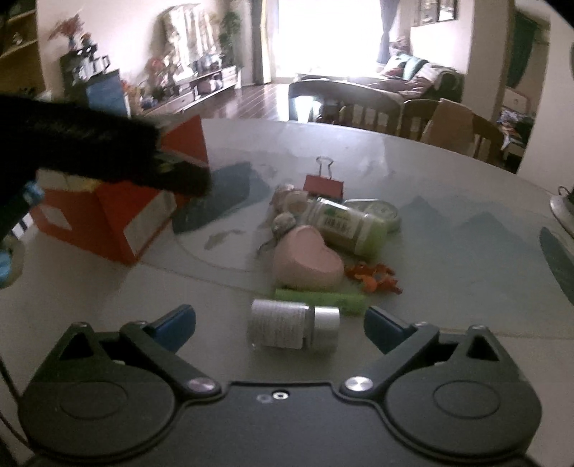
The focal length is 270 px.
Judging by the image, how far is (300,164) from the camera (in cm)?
43.5

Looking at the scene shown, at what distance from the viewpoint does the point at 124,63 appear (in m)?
2.021

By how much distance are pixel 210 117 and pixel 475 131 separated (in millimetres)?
3027

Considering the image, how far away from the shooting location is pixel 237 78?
3879 millimetres

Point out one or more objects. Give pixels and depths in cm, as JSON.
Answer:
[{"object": "silver-capped jar", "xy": [294, 323], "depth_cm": 18.8}]

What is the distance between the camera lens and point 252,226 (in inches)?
12.79

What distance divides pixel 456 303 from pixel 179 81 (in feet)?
11.919

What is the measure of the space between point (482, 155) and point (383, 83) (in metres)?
1.226

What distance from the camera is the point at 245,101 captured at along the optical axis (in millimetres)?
3459

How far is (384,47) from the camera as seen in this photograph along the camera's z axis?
339.5 cm

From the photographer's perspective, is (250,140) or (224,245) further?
(250,140)

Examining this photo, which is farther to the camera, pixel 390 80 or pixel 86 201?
pixel 390 80

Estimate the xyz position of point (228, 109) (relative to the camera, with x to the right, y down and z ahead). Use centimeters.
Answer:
(-71.1, -182.8, 321.3)

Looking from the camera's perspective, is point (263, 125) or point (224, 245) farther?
point (263, 125)

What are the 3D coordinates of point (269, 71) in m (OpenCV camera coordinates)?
(-0.227, -3.266, 4.235)

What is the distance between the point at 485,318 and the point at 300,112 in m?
1.034

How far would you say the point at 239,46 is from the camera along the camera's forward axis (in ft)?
11.998

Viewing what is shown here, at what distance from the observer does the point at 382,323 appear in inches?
4.18
